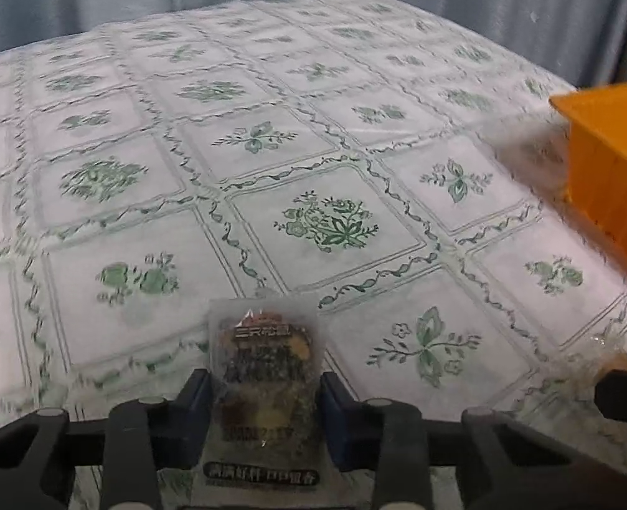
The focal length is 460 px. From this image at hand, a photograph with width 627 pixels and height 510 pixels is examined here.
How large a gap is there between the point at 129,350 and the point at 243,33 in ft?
1.273

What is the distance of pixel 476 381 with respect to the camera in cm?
18.5

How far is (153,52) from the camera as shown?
401mm

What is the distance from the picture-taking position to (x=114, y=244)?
0.217m

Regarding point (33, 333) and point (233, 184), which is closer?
point (33, 333)

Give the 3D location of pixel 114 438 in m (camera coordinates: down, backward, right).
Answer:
(0.035, -0.078, -0.037)

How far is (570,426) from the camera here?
170 mm

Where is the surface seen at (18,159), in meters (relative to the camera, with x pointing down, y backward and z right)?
(-0.067, -0.265, -0.198)

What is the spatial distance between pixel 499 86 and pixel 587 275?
0.806ft

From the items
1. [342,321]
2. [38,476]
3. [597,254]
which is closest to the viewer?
[38,476]

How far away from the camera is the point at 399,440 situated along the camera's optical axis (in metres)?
0.084

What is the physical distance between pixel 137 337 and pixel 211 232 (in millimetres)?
70

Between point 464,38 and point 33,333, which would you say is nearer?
point 33,333

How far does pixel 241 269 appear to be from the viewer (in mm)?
215

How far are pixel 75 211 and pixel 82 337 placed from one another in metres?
0.086

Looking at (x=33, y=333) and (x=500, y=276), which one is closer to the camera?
(x=33, y=333)

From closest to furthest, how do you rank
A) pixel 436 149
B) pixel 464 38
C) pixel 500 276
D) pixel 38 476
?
1. pixel 38 476
2. pixel 500 276
3. pixel 436 149
4. pixel 464 38

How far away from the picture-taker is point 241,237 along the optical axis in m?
0.230

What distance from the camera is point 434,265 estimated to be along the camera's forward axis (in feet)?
0.757

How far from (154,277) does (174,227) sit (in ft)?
0.110

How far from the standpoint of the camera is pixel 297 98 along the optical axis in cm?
34.4

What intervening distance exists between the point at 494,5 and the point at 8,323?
37.89 inches

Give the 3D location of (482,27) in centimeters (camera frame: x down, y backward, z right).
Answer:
(-46.6, -83.5, 35.8)
